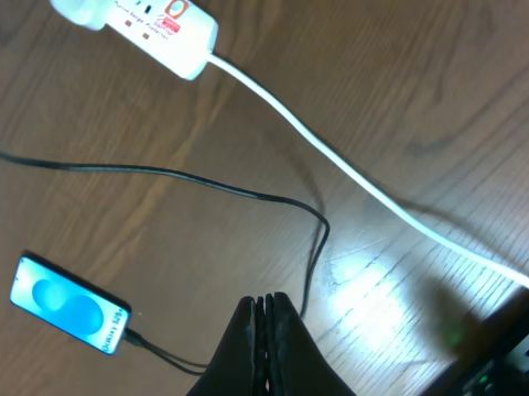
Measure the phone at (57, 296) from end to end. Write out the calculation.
Physical size ~ 15.8 cm
Endpoints: (15, 274), (123, 332)
Size in pixels = sqrt((123 - 15)**2 + (332 - 274)**2) = 123 px
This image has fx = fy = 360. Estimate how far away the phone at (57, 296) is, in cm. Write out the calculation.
Depth = focal length * physical size / size in pixels = 360 * 15.8 / 123 = 46.2 cm
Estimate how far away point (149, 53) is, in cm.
36.2
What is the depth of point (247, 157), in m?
0.390
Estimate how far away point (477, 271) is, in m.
0.374
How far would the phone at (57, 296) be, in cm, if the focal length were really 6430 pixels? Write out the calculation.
Depth = focal length * physical size / size in pixels = 6430 * 15.8 / 123 = 826.0 cm
